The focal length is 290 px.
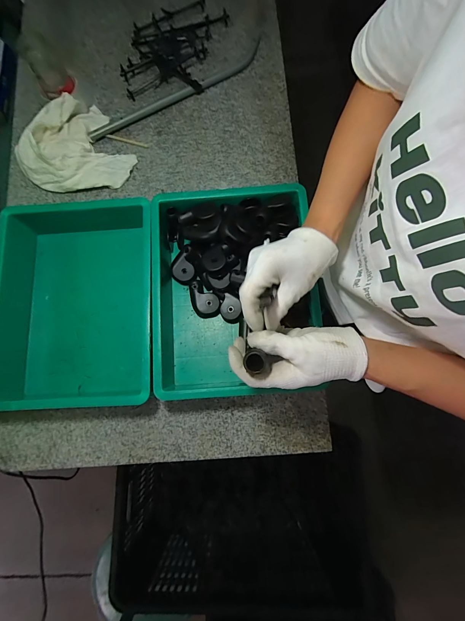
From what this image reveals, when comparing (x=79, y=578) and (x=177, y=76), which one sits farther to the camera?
(x=79, y=578)

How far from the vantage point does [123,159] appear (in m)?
0.601

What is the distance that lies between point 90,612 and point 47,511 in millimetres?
374

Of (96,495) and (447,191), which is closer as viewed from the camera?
(447,191)

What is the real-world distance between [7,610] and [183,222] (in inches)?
56.00

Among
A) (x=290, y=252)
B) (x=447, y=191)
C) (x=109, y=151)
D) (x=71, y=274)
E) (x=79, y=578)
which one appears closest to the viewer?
(x=447, y=191)

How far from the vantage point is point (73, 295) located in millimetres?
549

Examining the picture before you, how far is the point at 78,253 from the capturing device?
1.835 ft

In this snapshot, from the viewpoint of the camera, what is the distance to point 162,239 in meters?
0.528

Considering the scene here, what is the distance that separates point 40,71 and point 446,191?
0.691 meters

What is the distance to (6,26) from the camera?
2.272 feet

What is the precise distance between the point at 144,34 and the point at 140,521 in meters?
1.103

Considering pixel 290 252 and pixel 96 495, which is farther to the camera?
pixel 96 495

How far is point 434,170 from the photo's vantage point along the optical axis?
0.687 ft

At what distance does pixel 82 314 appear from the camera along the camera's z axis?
0.544 m

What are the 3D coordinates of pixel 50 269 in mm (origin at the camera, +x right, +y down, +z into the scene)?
(-346, -77, 559)

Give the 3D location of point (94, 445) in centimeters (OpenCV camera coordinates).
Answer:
(-23.4, 22.9, 49.9)

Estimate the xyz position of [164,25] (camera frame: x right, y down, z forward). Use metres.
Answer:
(-0.144, -0.609, 0.630)

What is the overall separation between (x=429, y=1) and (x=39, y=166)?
0.620m

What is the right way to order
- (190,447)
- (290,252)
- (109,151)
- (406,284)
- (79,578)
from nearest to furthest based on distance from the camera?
(406,284) → (290,252) → (190,447) → (109,151) → (79,578)

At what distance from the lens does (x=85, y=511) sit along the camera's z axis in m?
1.083

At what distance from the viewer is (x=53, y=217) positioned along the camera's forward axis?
523 mm

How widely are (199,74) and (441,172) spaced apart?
24.11 inches
